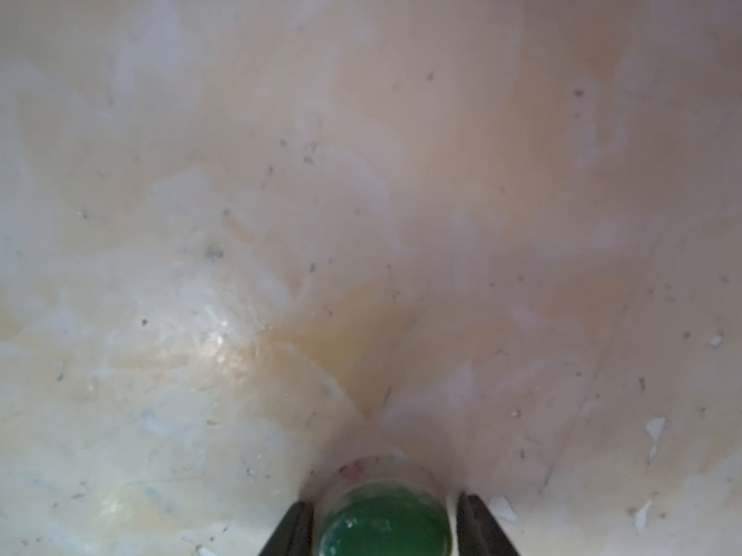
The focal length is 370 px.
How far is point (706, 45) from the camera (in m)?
0.066
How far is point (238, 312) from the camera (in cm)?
7.7
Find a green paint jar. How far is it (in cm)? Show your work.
Position in the image: (383, 532)
Opposite edges: (316, 529), (450, 529)
Size in pixels = 450 − 316 = 134 px
True size ≈ 3.1 cm
Depth = focal length × true size / size in pixels = 370 × 3.1 / 134 = 8.6 cm
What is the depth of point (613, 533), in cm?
10.4
